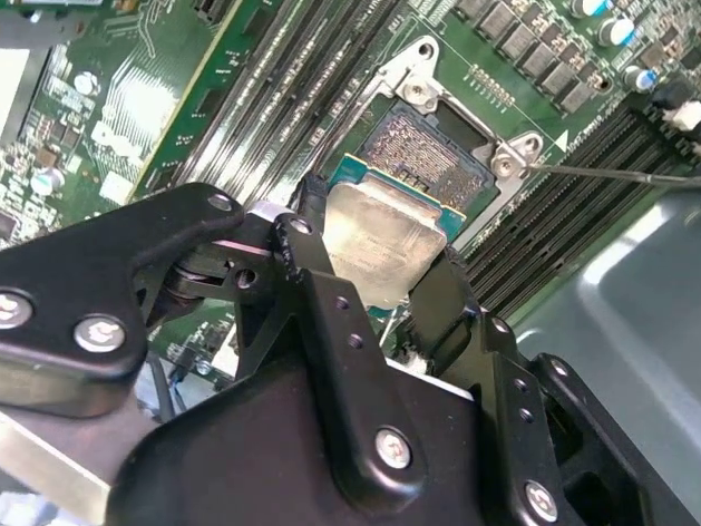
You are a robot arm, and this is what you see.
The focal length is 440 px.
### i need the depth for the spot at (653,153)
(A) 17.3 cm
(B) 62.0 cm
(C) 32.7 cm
A

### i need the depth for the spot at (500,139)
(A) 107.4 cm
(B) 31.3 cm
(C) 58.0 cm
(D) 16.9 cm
D

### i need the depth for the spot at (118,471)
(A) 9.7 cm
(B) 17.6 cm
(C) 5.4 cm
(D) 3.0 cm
C

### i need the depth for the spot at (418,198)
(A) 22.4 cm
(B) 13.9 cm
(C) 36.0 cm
B

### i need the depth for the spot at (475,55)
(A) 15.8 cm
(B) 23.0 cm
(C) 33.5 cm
A

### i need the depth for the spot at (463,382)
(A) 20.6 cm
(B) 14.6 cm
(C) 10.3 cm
C

